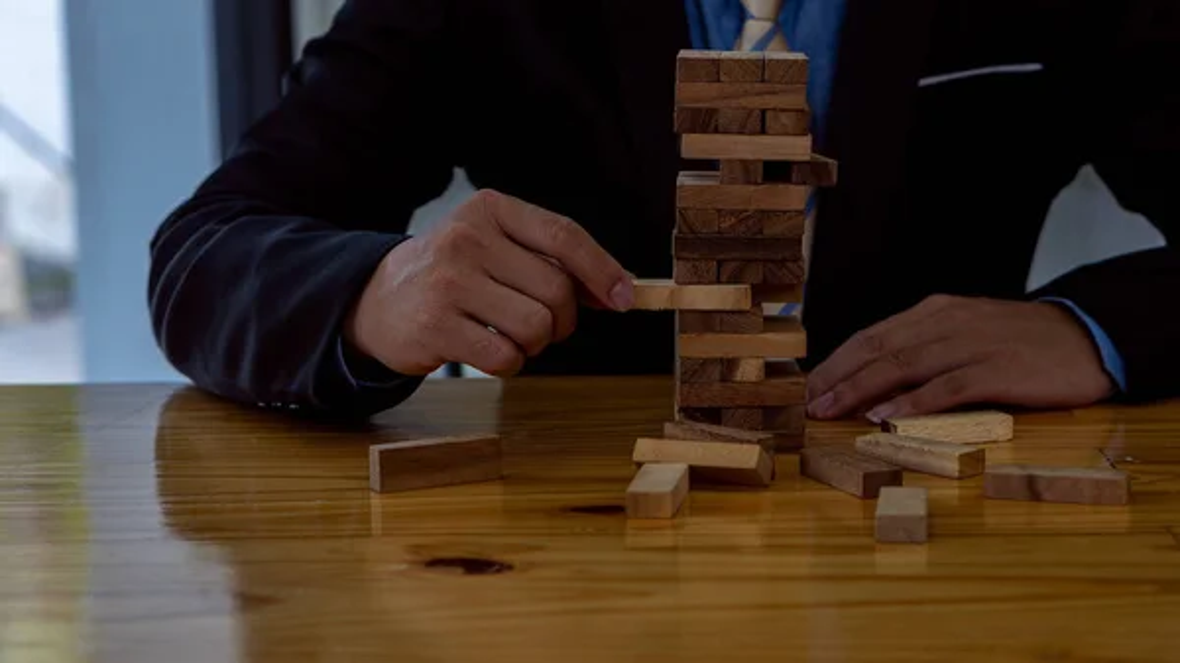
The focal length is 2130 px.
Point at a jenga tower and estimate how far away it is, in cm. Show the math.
Location: (744, 237)
Opposite edges: (744, 52), (744, 425)
Span in pixels = 425 - 52 = 373 px
Actual span ≈ 20.7 cm
Distance from the camera = focal length × actual span / span in pixels = 2130 × 20.7 / 373 = 118.2 cm
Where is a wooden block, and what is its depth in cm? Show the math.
Location: (1057, 484)
Opposite edges: (984, 481), (1129, 488)
Span in pixels = √((1129 - 984)² + (488 - 481)²) = 145 px
Actual span ≈ 7.5 cm
Distance from the camera = focal length × actual span / span in pixels = 2130 × 7.5 / 145 = 110.2 cm
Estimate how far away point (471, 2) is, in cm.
167.3
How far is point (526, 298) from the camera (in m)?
1.218
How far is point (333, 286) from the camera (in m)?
1.315
